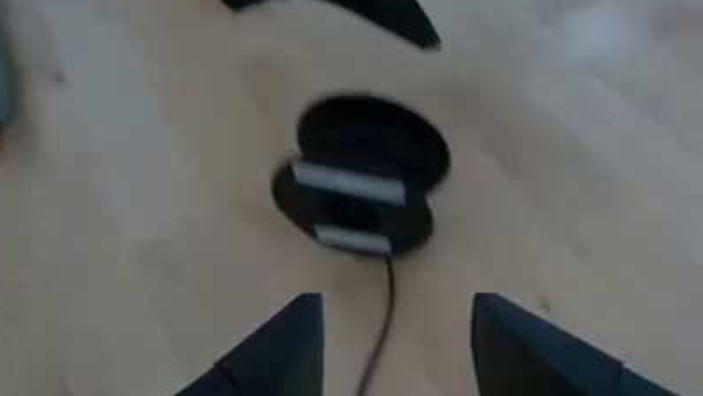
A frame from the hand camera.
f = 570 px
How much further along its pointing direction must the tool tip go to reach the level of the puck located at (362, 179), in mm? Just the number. 126
